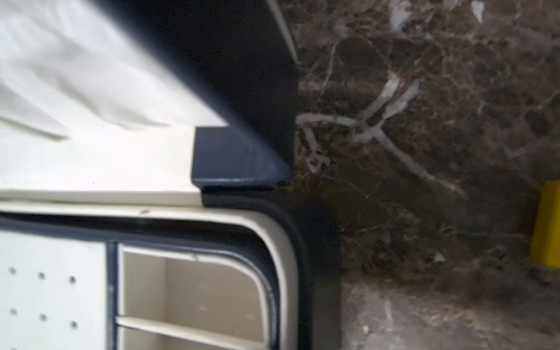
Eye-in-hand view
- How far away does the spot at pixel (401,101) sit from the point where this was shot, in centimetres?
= 14.4
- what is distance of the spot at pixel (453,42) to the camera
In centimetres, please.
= 13.7
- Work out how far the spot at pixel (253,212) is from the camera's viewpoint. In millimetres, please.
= 93
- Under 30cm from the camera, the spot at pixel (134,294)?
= yes
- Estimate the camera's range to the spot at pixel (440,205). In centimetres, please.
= 13.8
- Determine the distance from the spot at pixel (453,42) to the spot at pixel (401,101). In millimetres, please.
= 30
